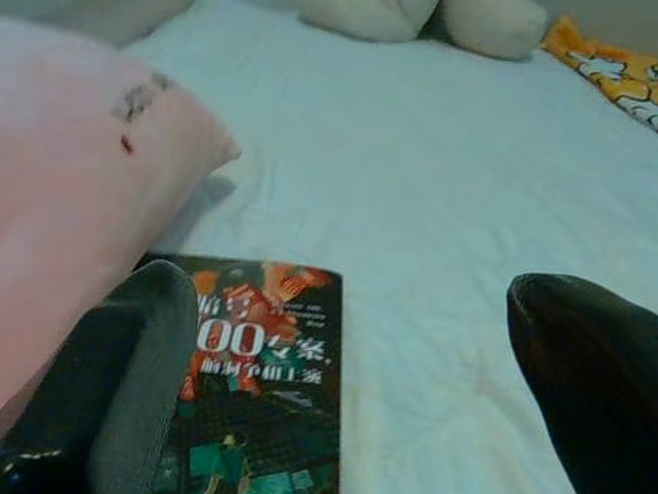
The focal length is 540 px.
| pixel (395, 19) observed depth (cm) | 105.3 |
| book (x, y) | (246, 431) |
| distance camera to pixel (6, 415) (cm) | 6.0 |
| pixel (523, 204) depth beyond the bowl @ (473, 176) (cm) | Not in the image |
